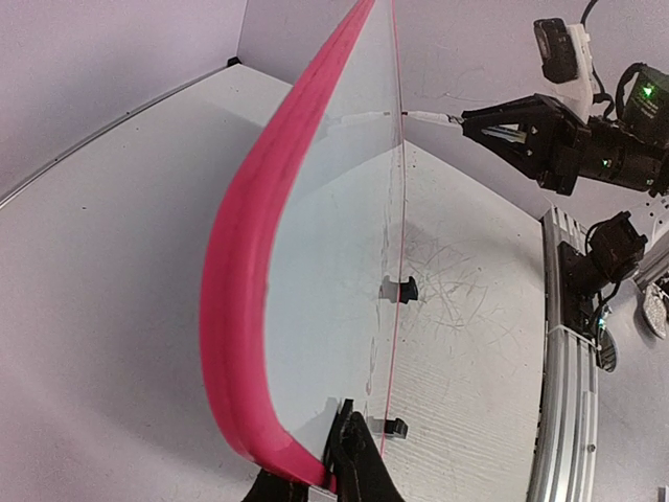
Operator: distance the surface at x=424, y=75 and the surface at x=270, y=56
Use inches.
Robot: 13.0
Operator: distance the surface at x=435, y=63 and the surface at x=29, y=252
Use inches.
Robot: 26.5
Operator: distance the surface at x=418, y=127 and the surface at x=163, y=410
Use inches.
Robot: 23.9
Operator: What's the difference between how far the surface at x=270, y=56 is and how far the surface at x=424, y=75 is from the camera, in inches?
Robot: 4.0
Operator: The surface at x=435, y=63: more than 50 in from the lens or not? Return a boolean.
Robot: False
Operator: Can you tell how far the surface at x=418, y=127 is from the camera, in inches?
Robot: 24.9
